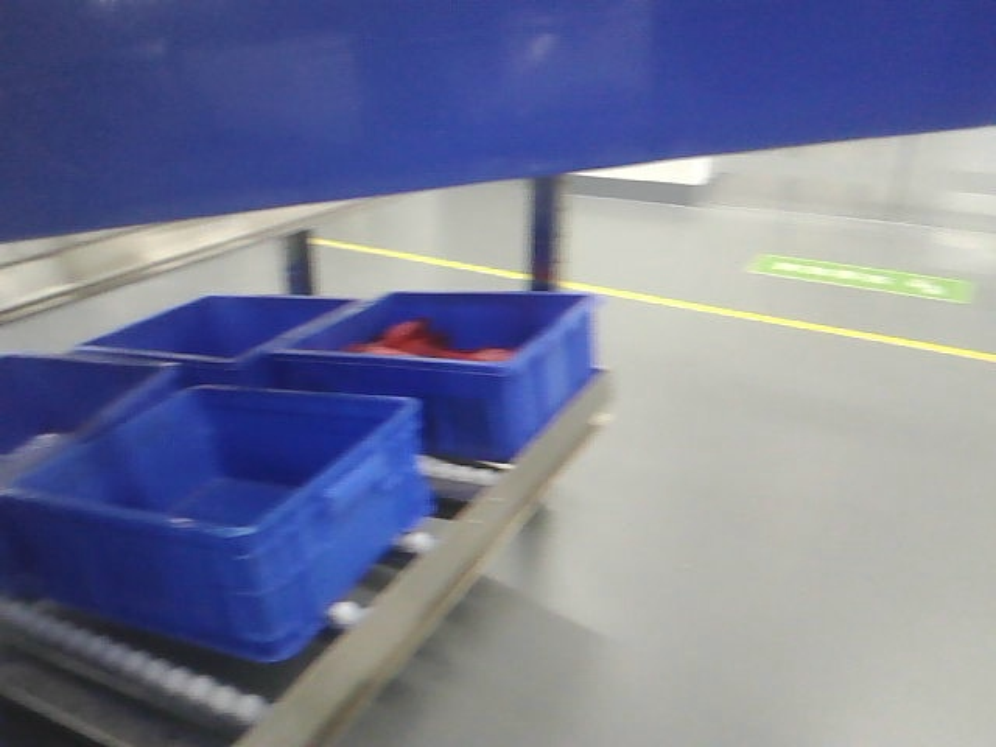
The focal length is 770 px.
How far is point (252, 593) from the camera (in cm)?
81.9
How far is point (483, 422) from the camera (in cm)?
117.3
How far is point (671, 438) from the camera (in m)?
1.892
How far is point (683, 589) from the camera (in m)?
1.401
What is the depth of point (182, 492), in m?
1.139
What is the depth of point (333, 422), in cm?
110.3
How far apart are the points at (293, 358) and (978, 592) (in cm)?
128.6
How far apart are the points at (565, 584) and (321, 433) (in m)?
0.573
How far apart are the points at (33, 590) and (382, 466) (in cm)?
56.3
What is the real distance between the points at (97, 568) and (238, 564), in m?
0.275
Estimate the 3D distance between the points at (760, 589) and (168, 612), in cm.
100.4
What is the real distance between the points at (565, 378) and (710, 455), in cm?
77.1
